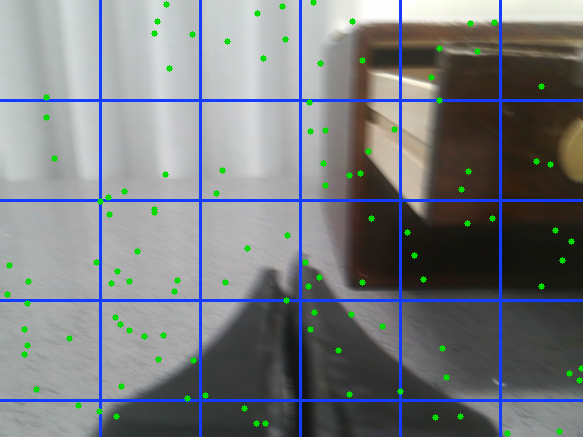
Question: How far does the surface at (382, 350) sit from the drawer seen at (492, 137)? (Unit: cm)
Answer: 14.5

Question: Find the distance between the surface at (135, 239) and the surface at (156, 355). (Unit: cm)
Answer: 23.0

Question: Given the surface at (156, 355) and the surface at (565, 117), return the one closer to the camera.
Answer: surface at (565, 117)

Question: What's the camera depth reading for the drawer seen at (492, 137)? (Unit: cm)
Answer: 19.4

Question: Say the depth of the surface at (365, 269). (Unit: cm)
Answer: 37.4

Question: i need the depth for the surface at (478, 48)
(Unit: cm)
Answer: 18.8

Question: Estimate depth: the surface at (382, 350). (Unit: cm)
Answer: 7.9

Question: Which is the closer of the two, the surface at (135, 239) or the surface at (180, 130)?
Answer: surface at (135, 239)

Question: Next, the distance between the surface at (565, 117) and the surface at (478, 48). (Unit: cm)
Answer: 4.7

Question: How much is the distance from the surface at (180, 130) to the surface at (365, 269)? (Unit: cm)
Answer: 50.7

